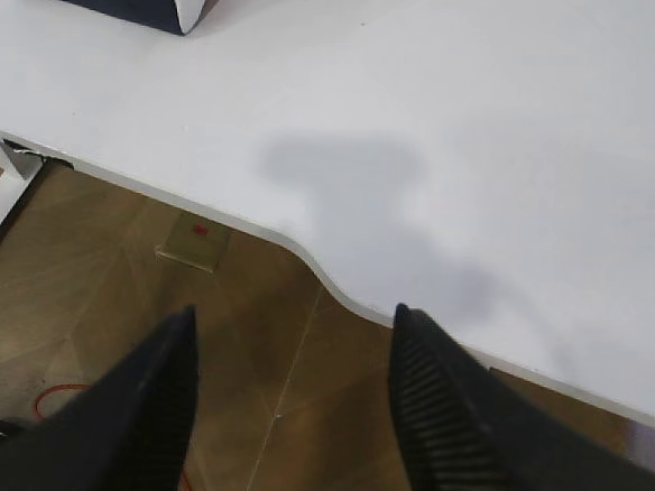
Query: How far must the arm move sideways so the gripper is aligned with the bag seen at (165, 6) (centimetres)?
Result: 7.8 to the left
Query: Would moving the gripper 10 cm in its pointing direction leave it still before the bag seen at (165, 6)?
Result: yes
